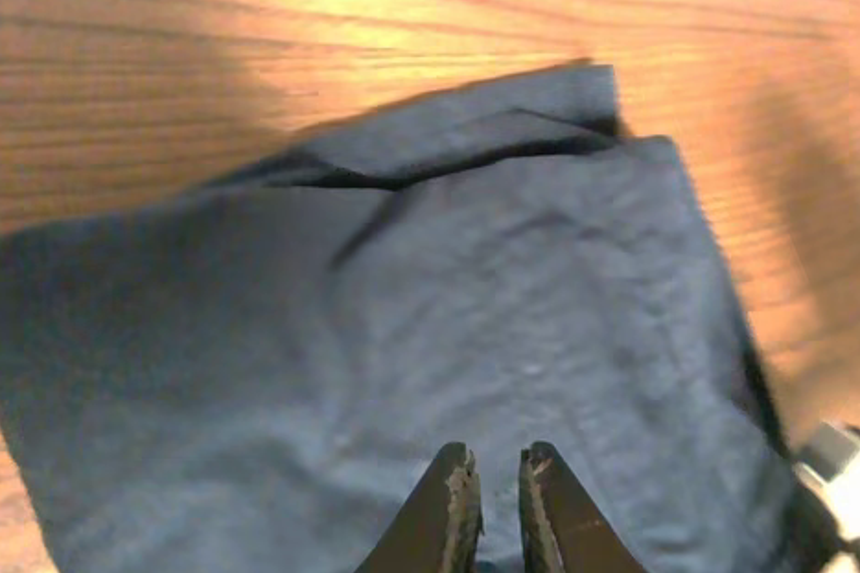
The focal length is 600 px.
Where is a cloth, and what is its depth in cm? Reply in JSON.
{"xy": [435, 284], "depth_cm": 22.0}
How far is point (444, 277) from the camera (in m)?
0.223
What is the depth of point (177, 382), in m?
0.173
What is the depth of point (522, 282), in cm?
24.1
